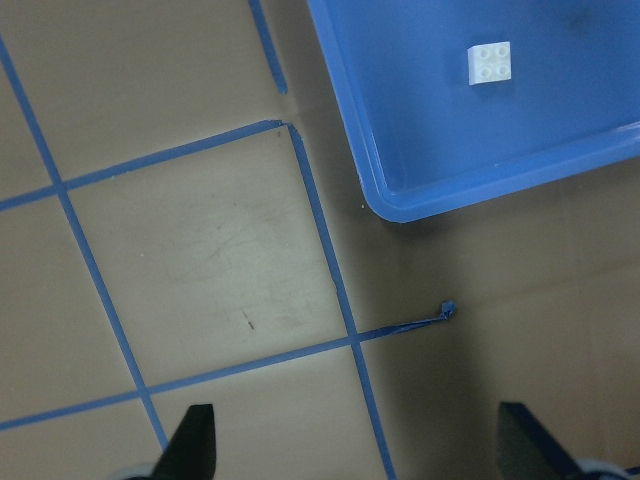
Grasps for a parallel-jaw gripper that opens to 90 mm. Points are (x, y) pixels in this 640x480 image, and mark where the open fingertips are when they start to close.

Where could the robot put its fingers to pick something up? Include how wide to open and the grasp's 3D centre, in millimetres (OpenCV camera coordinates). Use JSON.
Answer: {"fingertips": [[457, 68], [516, 60]], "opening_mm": 55, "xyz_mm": [150, -161, 426]}

